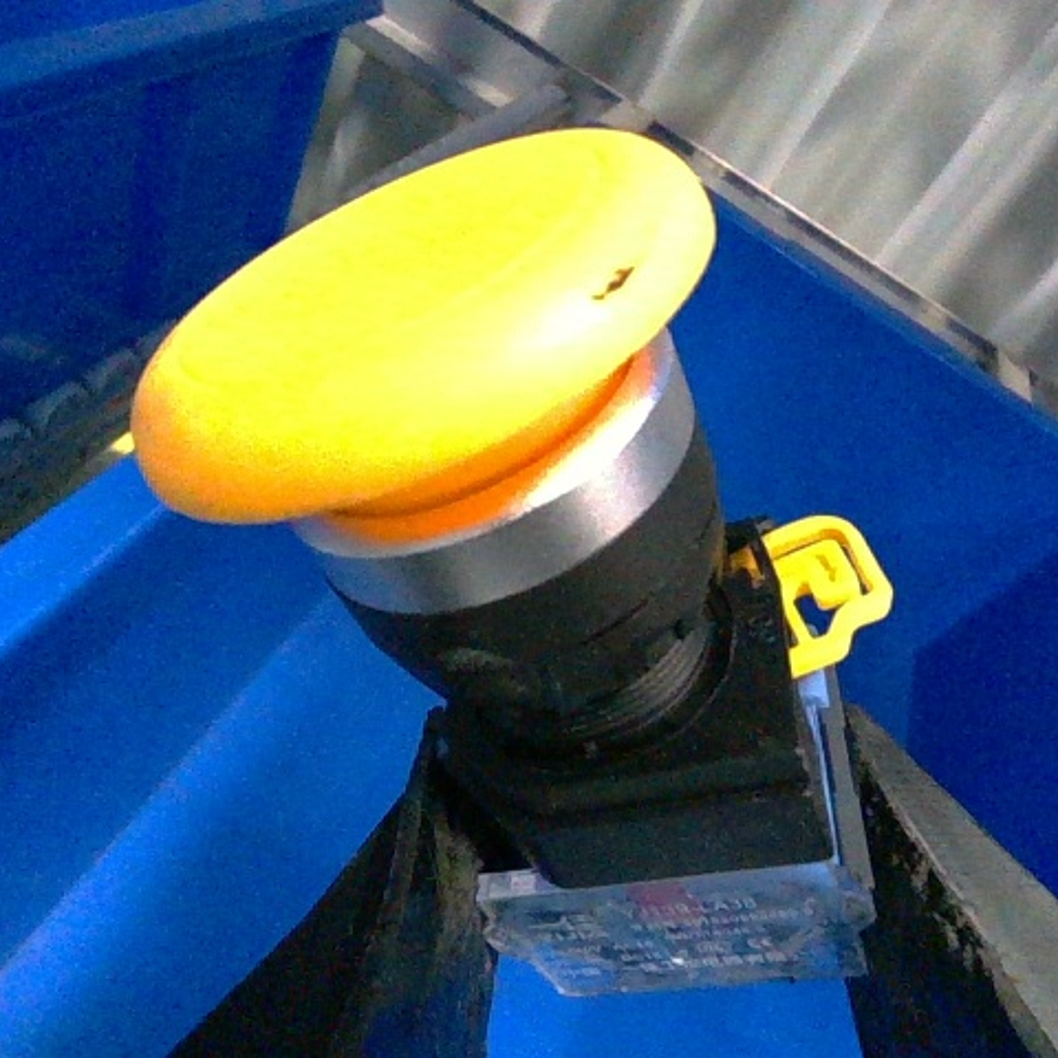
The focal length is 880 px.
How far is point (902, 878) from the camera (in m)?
0.072
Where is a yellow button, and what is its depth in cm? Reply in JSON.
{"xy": [430, 336], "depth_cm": 5.7}
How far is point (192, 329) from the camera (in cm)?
7.0
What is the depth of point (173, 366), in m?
0.066
